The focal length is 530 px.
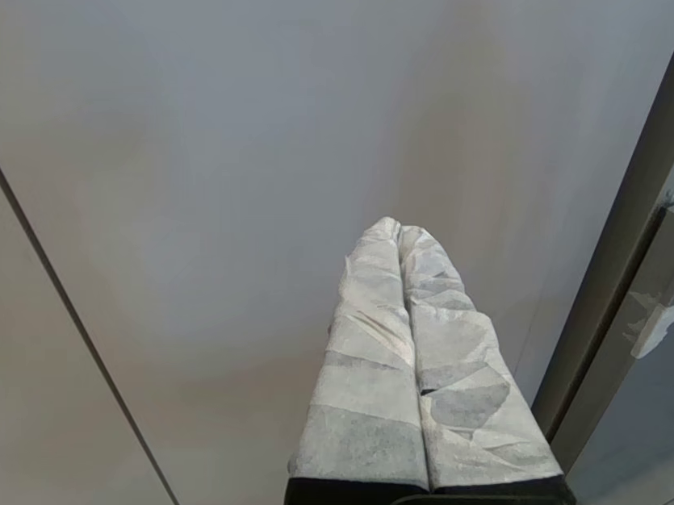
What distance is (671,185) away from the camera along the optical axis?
55.1cm

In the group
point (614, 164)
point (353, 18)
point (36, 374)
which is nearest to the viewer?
point (353, 18)

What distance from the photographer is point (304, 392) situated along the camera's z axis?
556 millimetres

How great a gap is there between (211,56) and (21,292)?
20.5cm

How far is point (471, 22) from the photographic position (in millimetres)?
356

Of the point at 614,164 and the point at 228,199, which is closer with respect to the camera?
the point at 228,199

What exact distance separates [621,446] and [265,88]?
0.87m

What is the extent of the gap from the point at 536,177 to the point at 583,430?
0.48 metres

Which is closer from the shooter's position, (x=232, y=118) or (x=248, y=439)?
(x=232, y=118)

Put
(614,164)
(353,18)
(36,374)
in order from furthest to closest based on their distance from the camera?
(614,164) > (36,374) > (353,18)

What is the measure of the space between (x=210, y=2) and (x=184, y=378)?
1.034 ft

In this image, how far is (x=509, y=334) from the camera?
0.65m

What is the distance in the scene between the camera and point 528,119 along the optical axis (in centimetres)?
43.5

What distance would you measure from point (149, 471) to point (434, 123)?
444 mm

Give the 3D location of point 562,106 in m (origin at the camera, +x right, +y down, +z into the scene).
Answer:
(0.189, -0.123, 0.440)

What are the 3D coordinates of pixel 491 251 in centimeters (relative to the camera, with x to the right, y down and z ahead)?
(15.6, -0.1, 52.8)

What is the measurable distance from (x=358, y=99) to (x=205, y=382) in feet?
0.96

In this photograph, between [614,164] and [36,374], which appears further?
[614,164]

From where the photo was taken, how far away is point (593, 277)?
659 mm

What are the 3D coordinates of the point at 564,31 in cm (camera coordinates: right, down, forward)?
(16.9, -16.4, 39.0)

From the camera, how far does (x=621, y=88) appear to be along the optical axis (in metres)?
0.46

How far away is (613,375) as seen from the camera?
0.69 metres

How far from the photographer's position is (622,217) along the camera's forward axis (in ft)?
1.96
